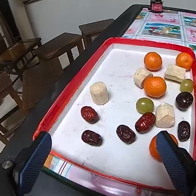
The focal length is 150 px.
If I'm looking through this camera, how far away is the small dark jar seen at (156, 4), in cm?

~53.9 centimeters.

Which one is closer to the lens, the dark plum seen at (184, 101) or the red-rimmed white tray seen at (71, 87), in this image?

The dark plum.

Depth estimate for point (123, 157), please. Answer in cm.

~17.6 centimeters.

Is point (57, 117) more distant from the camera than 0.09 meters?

Yes.

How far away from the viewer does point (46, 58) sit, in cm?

~103.7 centimeters.

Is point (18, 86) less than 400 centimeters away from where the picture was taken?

Yes.

